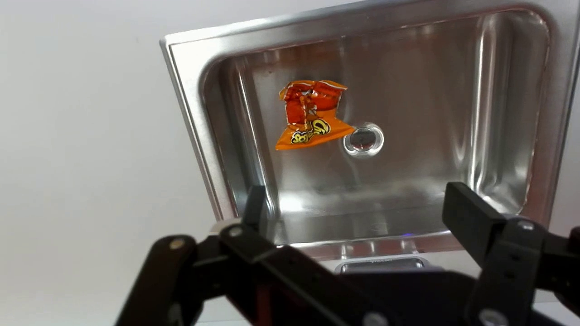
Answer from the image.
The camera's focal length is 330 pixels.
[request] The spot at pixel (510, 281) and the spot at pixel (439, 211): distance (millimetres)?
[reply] approximately 535 millimetres
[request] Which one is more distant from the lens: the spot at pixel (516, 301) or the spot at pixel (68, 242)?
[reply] the spot at pixel (68, 242)
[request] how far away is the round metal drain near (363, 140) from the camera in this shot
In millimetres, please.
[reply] approximately 550 millimetres
